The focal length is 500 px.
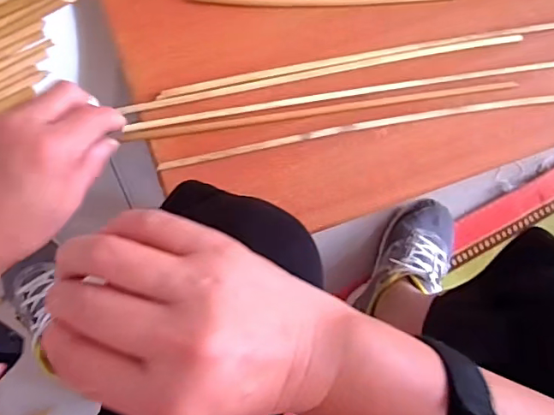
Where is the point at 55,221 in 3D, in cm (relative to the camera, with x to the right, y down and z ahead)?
(-13.4, 0.8, 28.9)

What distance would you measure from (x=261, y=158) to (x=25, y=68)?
0.771 ft

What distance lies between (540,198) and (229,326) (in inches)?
31.15

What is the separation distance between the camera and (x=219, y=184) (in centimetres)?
50.4

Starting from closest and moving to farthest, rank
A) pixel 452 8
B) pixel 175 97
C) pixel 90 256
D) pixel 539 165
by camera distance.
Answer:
pixel 90 256 < pixel 175 97 < pixel 452 8 < pixel 539 165

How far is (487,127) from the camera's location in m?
0.585

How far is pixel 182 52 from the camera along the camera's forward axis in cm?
49.4

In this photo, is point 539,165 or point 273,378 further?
point 539,165

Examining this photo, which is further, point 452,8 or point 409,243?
point 409,243

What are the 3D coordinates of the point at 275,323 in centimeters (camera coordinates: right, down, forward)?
(-0.2, 4.8, 21.2)

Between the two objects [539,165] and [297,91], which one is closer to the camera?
[297,91]

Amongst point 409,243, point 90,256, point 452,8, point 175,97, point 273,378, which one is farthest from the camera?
point 409,243

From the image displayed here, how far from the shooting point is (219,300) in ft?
0.622

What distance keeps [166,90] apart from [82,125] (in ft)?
0.666

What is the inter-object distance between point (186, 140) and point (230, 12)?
0.452 ft

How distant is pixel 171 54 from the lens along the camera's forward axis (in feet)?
1.613

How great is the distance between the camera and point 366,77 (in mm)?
538

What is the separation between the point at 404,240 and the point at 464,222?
0.134m

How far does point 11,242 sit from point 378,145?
379mm

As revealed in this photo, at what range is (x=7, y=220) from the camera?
0.886 feet

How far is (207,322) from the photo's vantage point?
183mm

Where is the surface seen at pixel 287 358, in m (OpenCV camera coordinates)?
(0.003, 0.063, 0.215)

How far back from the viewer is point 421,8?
0.553 metres
